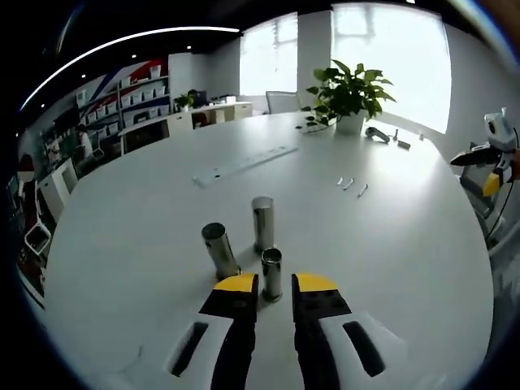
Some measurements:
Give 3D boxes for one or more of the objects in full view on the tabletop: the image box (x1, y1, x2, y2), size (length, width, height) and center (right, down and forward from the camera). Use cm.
1. metal cylinder: [261, 248, 282, 302]; [1.6, 1.5, 6.1]; [0.8, 6.8, 12.4] cm

